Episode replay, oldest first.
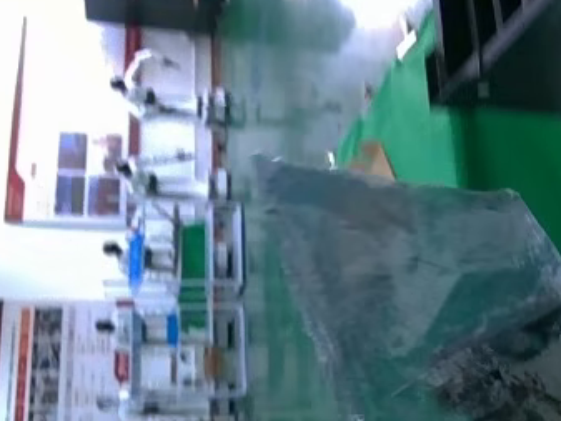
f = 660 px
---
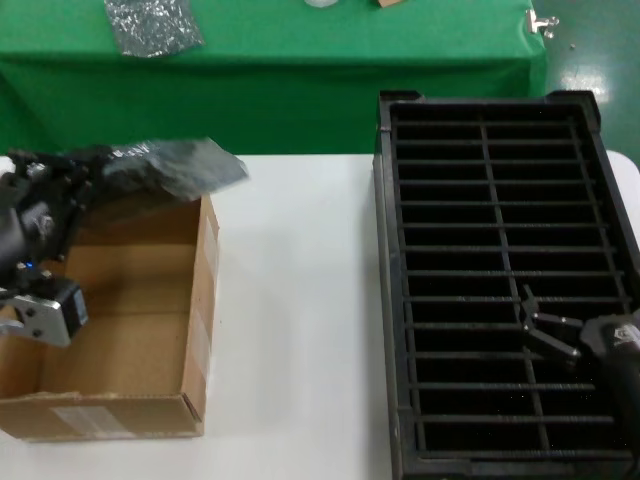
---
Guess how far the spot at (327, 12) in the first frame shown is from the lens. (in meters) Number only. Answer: 4.33
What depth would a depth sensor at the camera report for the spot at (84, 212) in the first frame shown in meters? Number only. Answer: 7.78
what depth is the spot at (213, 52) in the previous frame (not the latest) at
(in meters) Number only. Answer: 8.49
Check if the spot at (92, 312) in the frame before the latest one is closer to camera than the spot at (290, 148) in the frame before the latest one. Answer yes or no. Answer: No
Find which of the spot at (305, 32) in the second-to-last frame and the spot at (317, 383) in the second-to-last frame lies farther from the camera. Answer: spot at (305, 32) in the second-to-last frame
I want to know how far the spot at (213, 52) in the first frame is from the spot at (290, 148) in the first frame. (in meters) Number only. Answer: 3.84
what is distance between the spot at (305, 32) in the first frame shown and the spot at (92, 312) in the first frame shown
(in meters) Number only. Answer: 4.24
